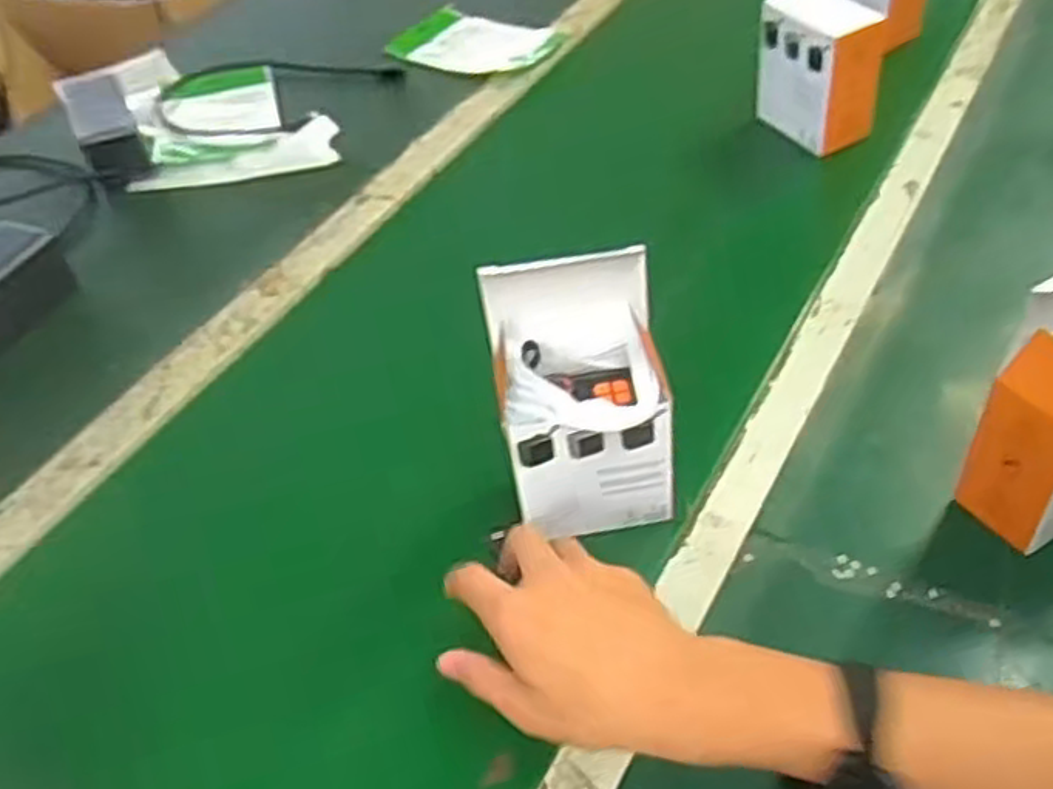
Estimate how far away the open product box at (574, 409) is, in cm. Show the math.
Edges: (561, 258), (607, 533)
True size ≈ 17.5 cm
Size in pixels = √((607 − 561)² + (533 − 258)²) = 279 px
Focal length ≈ 950 px
Depth = focal length × true size / size in pixels = 950 × 17.5 / 279 = 59.6 cm
